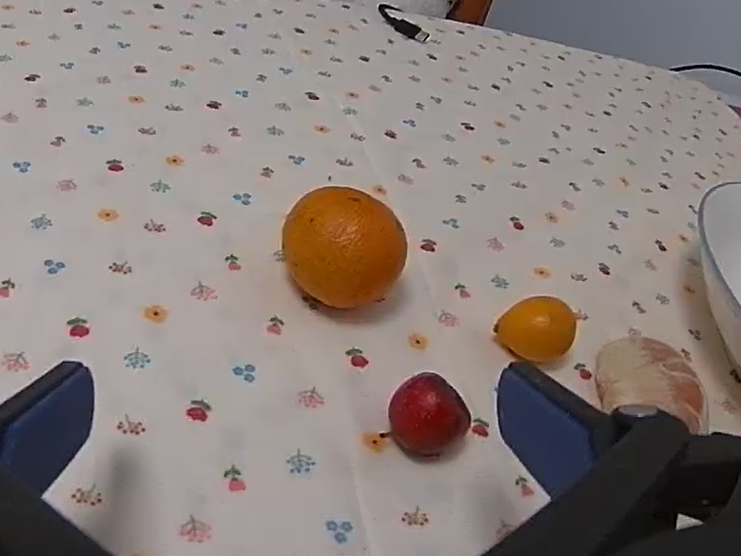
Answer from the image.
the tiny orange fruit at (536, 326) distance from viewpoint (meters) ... 0.234
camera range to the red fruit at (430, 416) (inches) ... 7.5
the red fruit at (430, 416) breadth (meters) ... 0.022
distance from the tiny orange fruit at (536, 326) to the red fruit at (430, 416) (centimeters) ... 6.6
